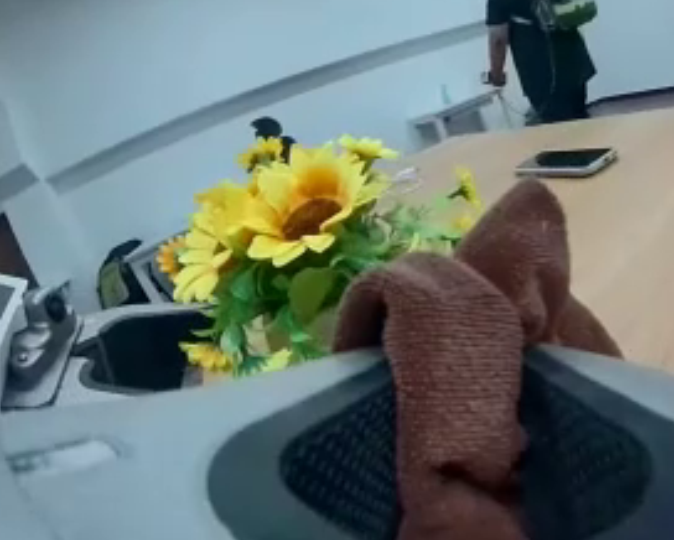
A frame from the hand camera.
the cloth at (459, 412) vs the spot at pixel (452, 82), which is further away The spot at pixel (452, 82).
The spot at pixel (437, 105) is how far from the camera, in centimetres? 328 cm.
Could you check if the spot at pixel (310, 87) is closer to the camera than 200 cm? No.
